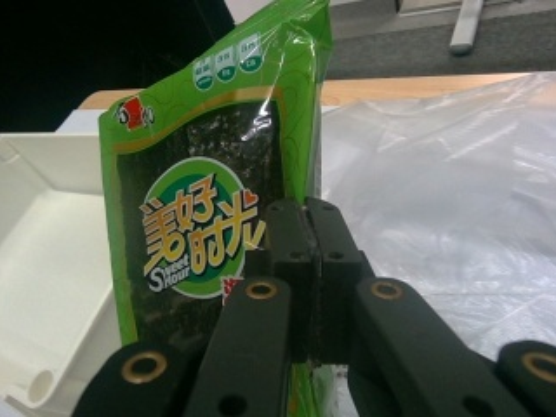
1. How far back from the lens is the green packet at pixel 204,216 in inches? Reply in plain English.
Seen from the camera, the green packet at pixel 204,216 lies at a depth of 5.6 in.
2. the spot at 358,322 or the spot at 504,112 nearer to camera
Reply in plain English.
Of the spot at 504,112 and the spot at 358,322, the one nearer the lens is the spot at 358,322.
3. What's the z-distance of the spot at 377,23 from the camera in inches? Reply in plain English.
The estimated depth of the spot at 377,23 from the camera is 61.4 in.
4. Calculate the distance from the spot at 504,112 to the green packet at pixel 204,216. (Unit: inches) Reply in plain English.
The real-world distance between the spot at 504,112 and the green packet at pixel 204,216 is approximately 5.9 in.
